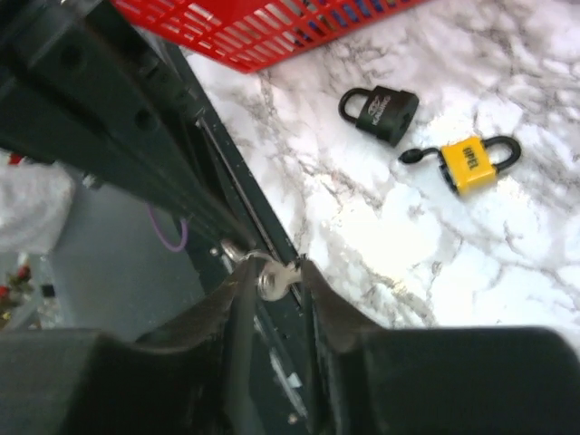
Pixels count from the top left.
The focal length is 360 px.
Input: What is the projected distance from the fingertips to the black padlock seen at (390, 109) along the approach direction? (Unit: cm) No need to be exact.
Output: The black padlock seen at (390, 109) is 24 cm ahead.
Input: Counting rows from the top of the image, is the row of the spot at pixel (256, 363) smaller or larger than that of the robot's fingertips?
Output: The row number is larger for the spot at pixel (256, 363).
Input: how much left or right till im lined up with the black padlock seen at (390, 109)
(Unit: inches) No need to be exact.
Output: 4 in to the right, approximately.
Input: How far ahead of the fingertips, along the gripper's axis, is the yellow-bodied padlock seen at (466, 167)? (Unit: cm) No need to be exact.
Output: 16 cm in the pointing direction.
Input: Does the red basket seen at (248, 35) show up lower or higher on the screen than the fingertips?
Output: The red basket seen at (248, 35) is higher in the shot.
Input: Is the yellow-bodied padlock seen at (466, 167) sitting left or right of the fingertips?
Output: Hmm, right.
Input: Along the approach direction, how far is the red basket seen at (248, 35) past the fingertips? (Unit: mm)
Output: About 354 mm.
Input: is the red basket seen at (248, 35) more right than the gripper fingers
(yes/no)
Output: No.
